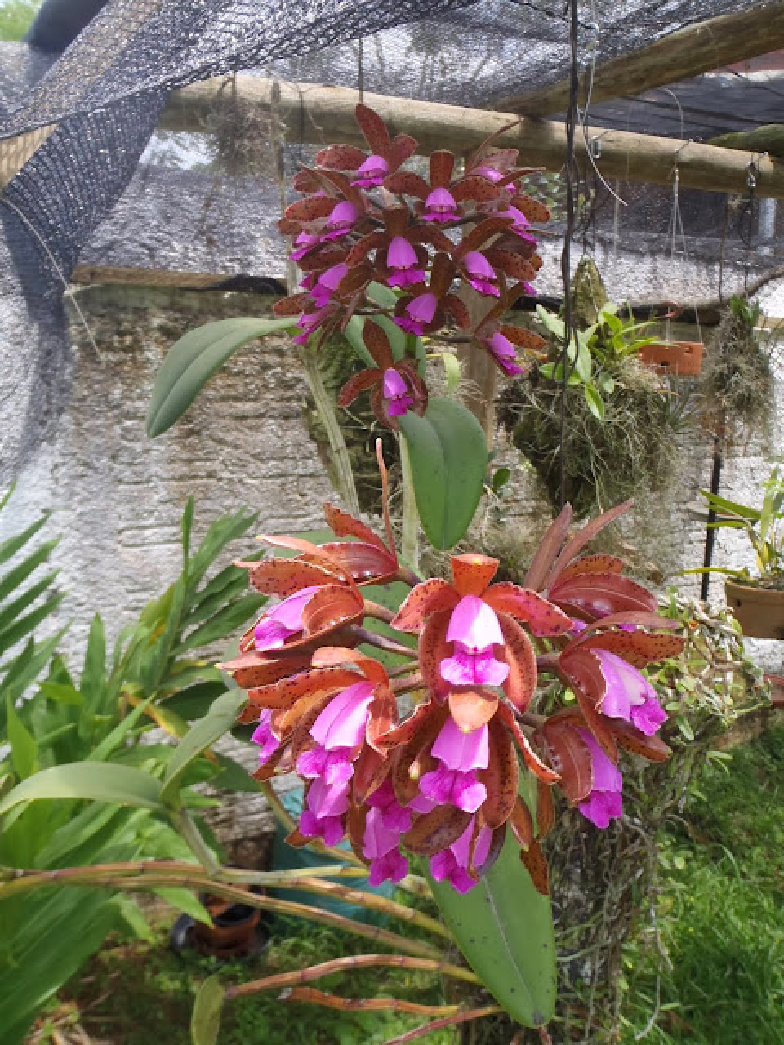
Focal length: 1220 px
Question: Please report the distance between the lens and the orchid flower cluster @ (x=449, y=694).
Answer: 61.9 cm.

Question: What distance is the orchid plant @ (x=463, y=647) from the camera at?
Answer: 62.8 cm.

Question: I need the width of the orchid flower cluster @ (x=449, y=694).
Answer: 21.2 cm.

